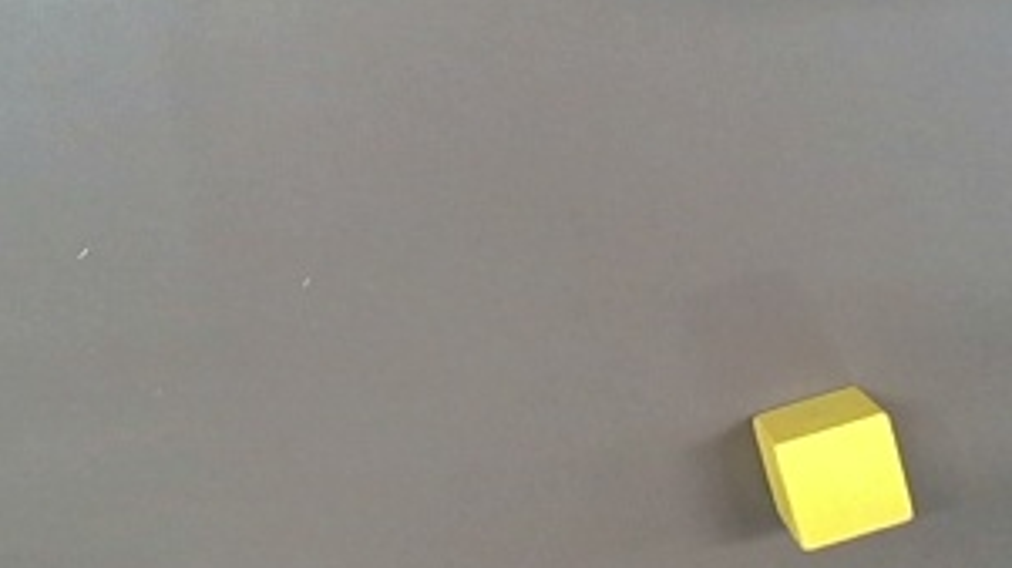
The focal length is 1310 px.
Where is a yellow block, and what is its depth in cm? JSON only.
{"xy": [828, 448], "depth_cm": 54.5}
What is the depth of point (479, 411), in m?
0.592
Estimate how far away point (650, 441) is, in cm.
59.5
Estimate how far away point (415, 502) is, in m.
0.601
